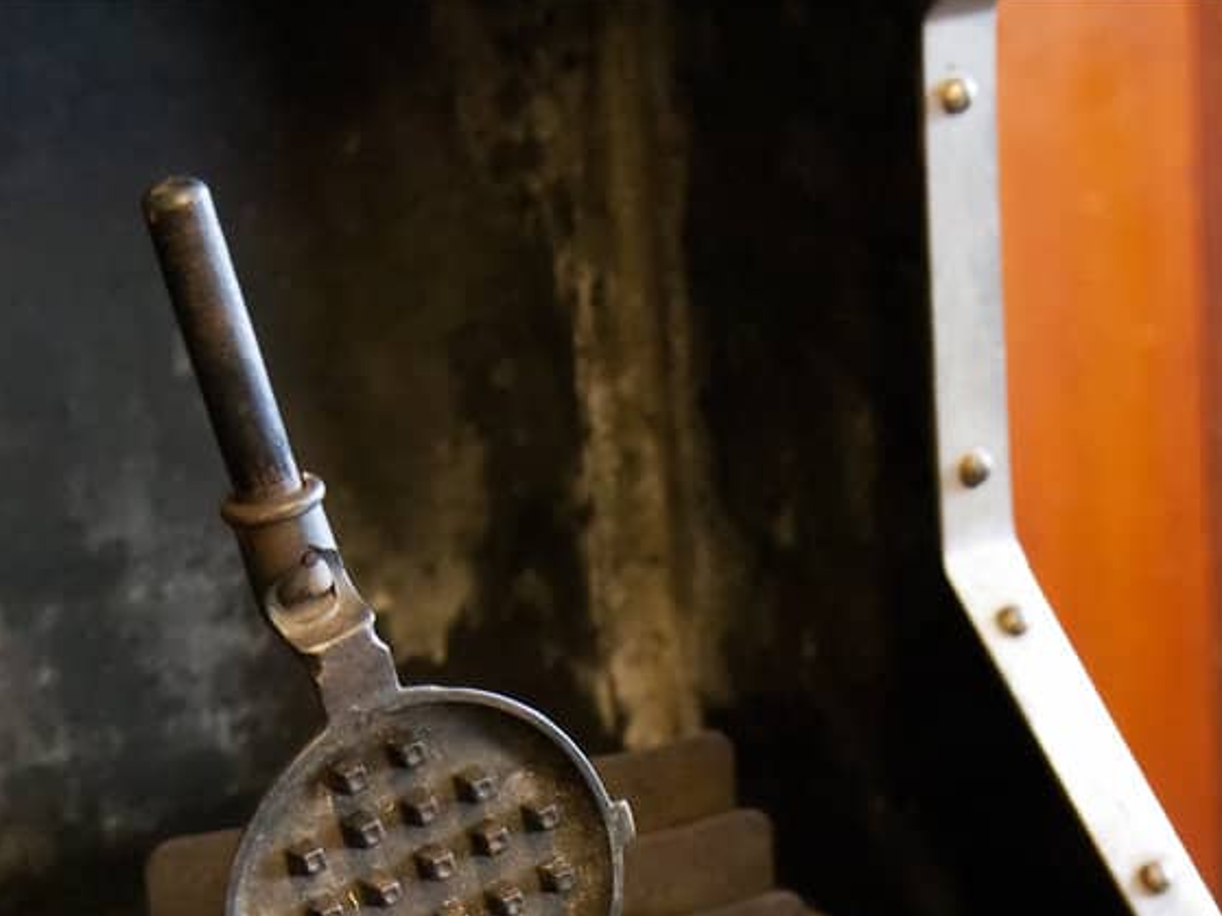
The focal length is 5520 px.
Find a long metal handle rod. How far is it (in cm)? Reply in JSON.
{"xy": [239, 403], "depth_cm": 149.3}
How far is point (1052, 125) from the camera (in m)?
2.210
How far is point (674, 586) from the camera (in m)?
2.188
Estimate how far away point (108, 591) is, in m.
2.060
